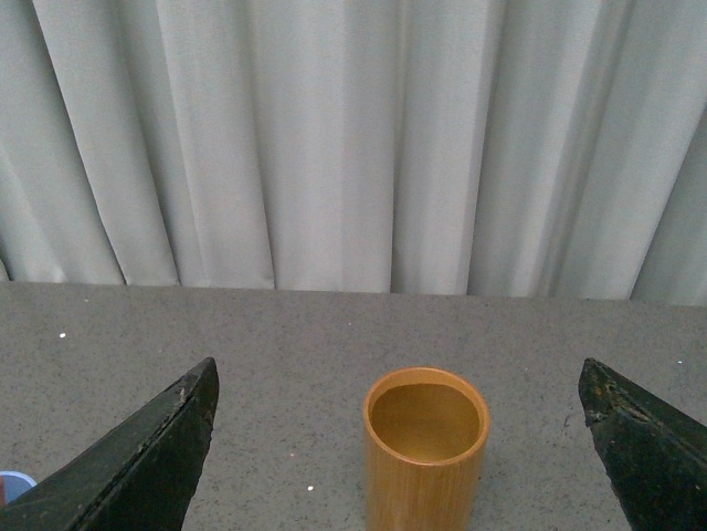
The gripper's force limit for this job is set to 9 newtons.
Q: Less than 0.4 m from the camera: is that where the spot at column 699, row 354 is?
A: no
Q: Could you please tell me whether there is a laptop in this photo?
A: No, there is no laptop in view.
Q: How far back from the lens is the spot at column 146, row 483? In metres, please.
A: about 0.072 m
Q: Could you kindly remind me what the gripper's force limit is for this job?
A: The gripper's force limit is 9 newtons.
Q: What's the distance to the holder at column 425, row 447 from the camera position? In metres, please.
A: about 0.351 m
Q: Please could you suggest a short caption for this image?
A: Gripper approaching an orange-brown cup
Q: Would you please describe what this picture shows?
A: An open, empty orange-brown cylindrical container stands on a speckled grey surface in front of pale grey curtains, with dark gripper fingers on either side and part of a blue-rimmed object at the left edge.
